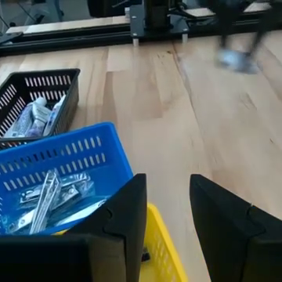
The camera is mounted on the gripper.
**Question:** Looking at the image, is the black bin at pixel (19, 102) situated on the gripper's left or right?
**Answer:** Left.

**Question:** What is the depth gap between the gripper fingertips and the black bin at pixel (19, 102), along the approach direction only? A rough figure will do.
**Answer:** 12 inches.

